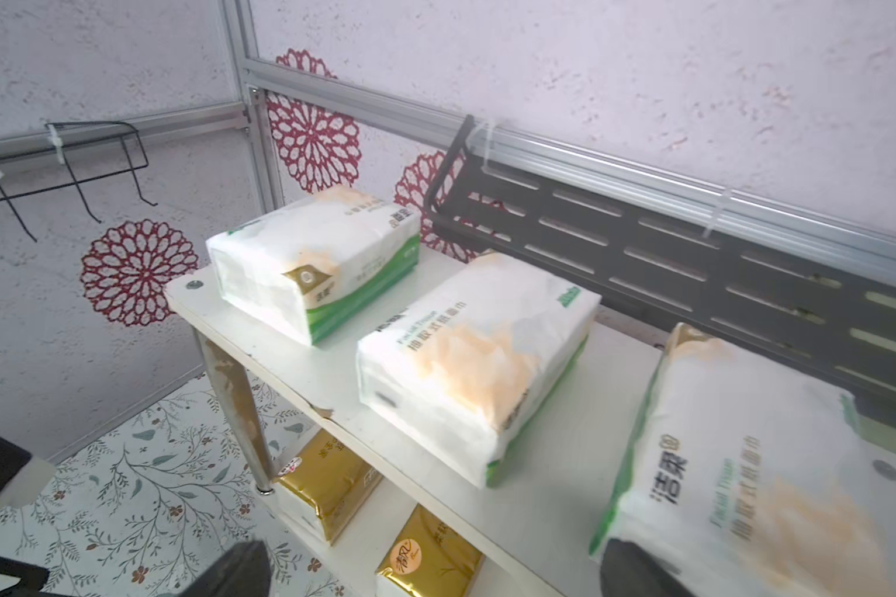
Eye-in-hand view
| the outer white pack seen at (312, 259) grasp width | 93 millimetres |
| max dimension of the outer white pack seen at (312, 259) | 156 millimetres |
| the inner white pack seen at (460, 366) distance from lens | 193 millimetres |
